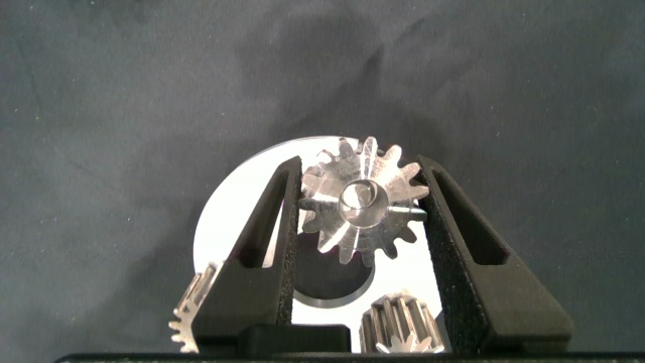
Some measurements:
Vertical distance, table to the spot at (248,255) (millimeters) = 80
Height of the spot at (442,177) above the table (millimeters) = 53
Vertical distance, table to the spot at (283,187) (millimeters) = 52
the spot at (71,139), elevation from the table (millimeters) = 0
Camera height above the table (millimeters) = 150
